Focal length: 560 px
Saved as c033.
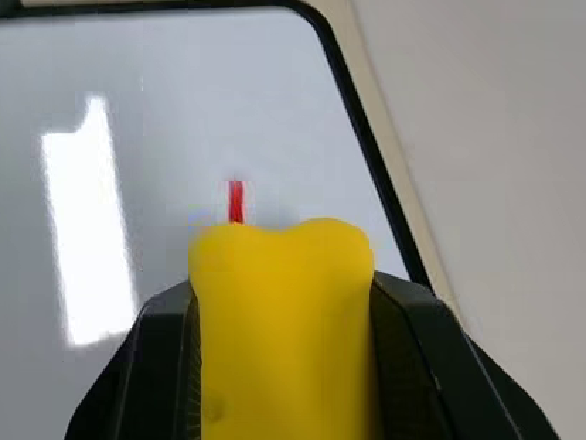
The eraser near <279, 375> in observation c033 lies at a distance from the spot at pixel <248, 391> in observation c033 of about 5 mm.
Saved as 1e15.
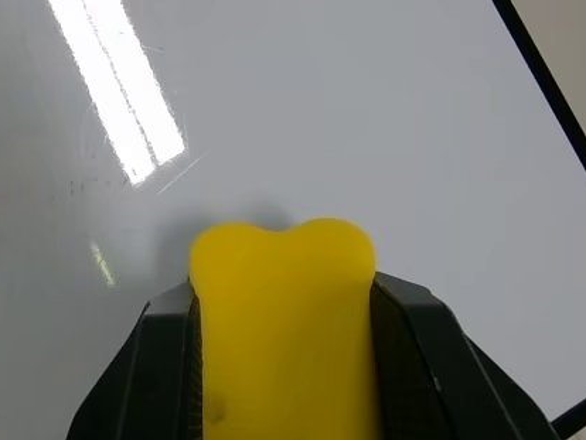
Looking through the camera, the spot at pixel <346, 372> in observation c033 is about 89 mm away.
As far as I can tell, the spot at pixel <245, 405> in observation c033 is 83 mm from the camera.
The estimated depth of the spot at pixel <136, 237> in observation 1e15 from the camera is 109 mm.
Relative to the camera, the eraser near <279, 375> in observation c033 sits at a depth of 86 mm.
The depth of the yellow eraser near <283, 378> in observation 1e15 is 86 mm.
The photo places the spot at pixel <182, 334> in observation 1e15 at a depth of 75 mm.
